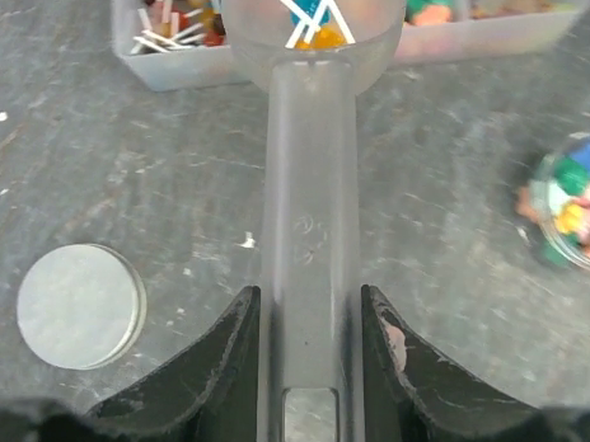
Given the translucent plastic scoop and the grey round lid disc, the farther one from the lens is the grey round lid disc.
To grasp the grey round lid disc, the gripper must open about nine centimetres.
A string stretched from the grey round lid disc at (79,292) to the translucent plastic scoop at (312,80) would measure twenty-seven centimetres.
